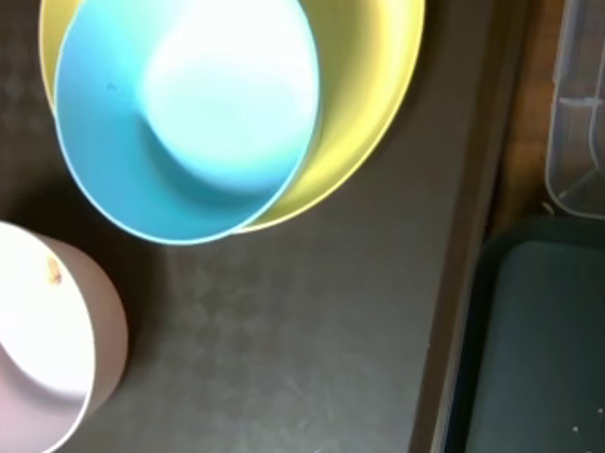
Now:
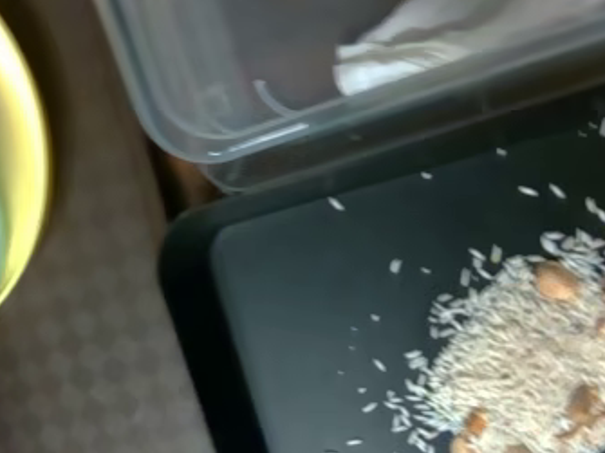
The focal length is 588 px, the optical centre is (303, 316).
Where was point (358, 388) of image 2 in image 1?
[585, 452]
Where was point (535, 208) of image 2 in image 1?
out of view
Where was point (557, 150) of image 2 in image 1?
out of view
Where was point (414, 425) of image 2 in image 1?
out of view
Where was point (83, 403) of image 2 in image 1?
[302, 344]
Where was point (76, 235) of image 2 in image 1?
[376, 186]
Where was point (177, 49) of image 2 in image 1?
[574, 50]
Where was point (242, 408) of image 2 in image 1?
[460, 419]
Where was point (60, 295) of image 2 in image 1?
[331, 235]
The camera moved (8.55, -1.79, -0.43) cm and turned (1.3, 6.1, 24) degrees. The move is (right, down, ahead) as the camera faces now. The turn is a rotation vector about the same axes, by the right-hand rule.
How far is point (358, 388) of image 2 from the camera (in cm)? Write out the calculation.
In image 1: (585, 452)
Lens distortion: small
Without the rotation = (585, 452) rotated by (-1.3, -6.1, -24) degrees = (545, 350)
Disparity in x = 545 - 358 = 187 px
Pixels from centre = 545 - 303 = 242 px
Depth = (focal length * move right - pixels from centre * move ahead) / disparity = (588 * 8.55 - 242 * (-0.43)) / 187 = (5027.4 - (-104.06)) / 187 = 5131.46 / 187 = 27.4 cm
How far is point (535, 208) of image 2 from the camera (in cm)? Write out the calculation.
In image 1: out of view, so can't triangulate
Depth ≈ 24.3 cm
